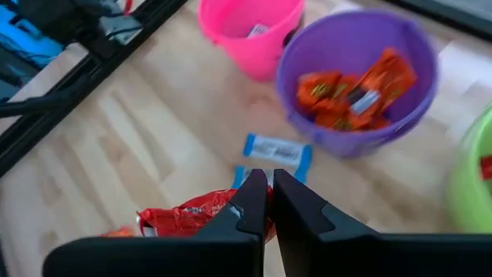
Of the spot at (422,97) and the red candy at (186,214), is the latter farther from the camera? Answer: no
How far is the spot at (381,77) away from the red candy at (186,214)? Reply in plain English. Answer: roughly 27 cm
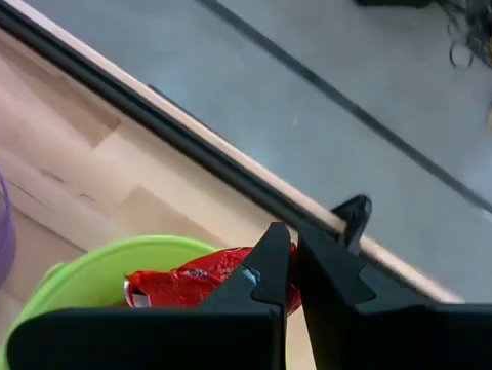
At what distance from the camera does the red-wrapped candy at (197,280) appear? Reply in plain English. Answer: 12 cm from the camera.
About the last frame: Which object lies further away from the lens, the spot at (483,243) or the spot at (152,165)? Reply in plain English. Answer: That's the spot at (483,243).
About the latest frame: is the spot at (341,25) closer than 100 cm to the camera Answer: no
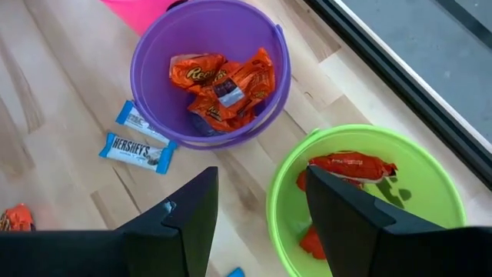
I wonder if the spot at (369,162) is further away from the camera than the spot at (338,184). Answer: yes
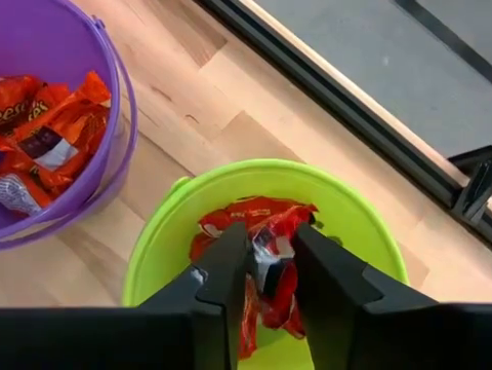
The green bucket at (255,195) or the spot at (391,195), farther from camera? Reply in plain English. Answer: The spot at (391,195) is further.
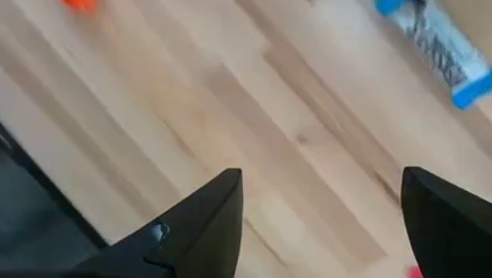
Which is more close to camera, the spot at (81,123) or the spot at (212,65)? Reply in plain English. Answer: It looks like the spot at (212,65) is nearer.
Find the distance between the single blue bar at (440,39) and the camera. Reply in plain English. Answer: Close to 24 cm.
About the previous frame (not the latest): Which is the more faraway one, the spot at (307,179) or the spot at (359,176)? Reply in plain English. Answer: The spot at (359,176) is the more distant one.
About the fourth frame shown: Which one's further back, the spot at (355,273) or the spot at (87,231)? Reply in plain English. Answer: The farther one is the spot at (87,231).
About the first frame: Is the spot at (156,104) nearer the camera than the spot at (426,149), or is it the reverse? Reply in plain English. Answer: the spot at (426,149)
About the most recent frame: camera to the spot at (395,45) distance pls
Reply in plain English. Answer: I'd say 26 cm.
